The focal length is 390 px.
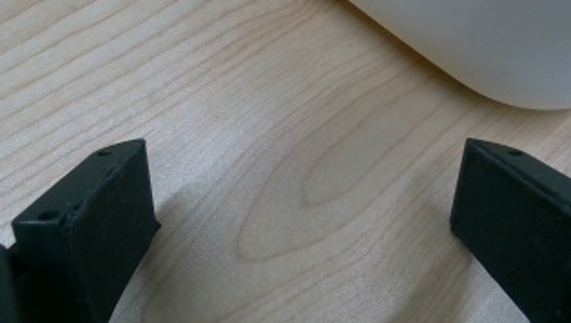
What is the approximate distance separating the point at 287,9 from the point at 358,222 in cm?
8.0

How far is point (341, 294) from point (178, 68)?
0.09 m

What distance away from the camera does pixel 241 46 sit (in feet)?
0.44

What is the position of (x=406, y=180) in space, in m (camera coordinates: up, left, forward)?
(-0.006, -0.035, 0.116)

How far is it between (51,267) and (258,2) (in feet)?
0.37

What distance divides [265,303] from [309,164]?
0.04 m

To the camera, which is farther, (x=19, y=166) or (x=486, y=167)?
(x=19, y=166)

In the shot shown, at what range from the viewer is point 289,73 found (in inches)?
5.10

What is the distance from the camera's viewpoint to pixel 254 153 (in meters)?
0.12

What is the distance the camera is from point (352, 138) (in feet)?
0.40

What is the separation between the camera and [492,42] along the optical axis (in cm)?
8.7

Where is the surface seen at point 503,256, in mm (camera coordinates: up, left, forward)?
(-19, -43, 78)

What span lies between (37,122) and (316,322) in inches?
3.93

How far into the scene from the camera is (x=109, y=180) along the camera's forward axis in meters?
0.07

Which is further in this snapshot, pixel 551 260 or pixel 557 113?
pixel 557 113

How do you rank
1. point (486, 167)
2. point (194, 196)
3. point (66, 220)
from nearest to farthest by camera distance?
1. point (66, 220)
2. point (486, 167)
3. point (194, 196)

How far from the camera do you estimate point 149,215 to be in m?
0.09

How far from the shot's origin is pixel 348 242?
106mm

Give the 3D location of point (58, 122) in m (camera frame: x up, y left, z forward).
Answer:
(0.012, 0.069, 0.118)

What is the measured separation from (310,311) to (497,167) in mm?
55

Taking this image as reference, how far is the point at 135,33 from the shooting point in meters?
0.13

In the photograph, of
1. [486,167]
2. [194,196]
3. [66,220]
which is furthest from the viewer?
[194,196]

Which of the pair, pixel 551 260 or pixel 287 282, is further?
pixel 287 282
